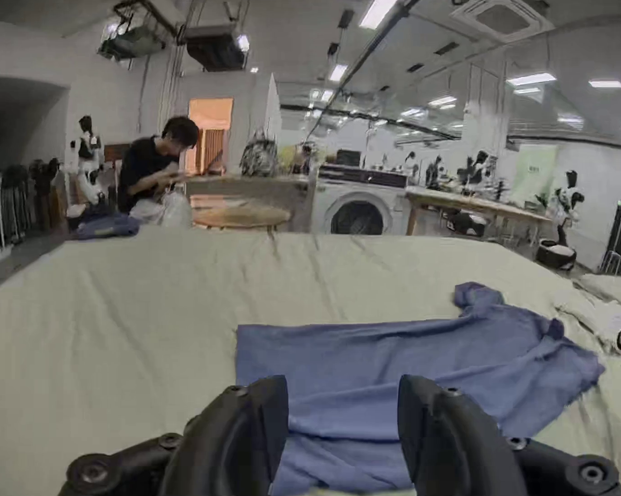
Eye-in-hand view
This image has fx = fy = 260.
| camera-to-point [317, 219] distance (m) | 1.61 |
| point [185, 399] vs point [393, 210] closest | point [185, 399] |
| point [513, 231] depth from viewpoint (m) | 3.95 |
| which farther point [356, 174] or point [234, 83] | point [234, 83] |
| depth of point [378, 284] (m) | 0.62 |
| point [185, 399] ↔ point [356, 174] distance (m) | 1.48 |
